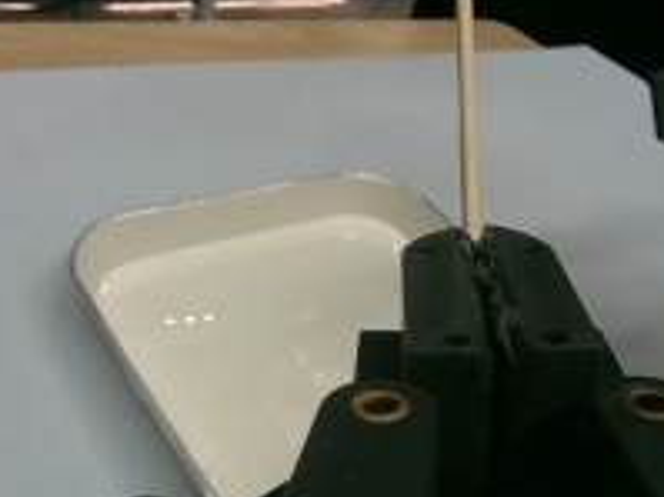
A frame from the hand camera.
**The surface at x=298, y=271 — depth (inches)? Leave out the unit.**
11.4

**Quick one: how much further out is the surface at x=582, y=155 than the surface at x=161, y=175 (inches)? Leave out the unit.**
4.4

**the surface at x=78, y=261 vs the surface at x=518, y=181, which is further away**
surface at x=518, y=181

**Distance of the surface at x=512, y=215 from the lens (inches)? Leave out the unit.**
14.2

